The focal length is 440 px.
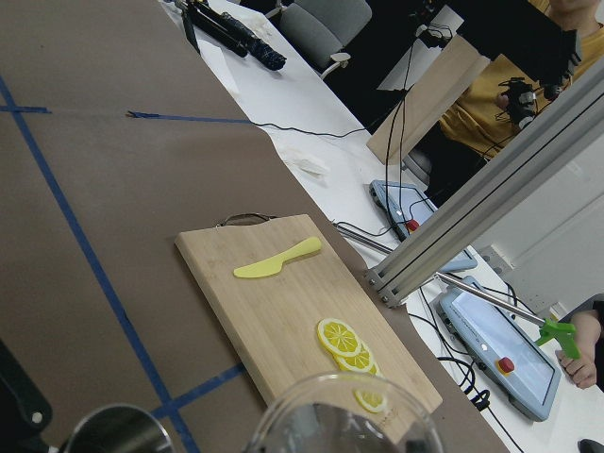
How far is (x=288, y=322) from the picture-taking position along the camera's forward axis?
0.513 metres

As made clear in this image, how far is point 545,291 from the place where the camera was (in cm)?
228.6

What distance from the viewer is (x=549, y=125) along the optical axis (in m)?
0.498

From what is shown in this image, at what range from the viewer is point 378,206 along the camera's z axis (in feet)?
3.665

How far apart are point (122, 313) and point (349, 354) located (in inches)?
10.10

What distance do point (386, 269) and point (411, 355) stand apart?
127 mm

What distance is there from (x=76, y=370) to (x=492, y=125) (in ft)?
4.963

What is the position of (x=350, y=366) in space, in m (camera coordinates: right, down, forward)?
(0.055, 0.164, 0.506)

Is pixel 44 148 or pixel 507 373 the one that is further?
pixel 507 373

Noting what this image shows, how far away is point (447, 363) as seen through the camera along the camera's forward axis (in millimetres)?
810

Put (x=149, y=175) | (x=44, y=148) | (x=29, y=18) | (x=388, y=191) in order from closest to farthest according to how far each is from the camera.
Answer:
(x=44, y=148)
(x=149, y=175)
(x=29, y=18)
(x=388, y=191)

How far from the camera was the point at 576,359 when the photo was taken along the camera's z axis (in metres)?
1.051

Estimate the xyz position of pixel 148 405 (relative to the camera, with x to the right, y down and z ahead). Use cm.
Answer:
(-13.5, 15.8, 38.2)

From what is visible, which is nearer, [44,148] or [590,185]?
[44,148]

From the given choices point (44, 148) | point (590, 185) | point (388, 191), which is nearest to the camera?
point (44, 148)

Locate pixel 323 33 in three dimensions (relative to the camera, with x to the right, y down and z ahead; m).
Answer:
(0.114, -1.092, 2.488)

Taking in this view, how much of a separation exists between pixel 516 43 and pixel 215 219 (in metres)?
0.898

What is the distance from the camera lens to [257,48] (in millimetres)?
1289

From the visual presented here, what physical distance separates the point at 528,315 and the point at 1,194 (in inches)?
40.09

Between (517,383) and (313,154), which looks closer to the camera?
(517,383)

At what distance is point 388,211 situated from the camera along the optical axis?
107.4 cm

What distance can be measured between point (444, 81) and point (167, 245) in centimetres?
95.7

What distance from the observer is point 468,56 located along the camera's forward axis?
1.135 meters
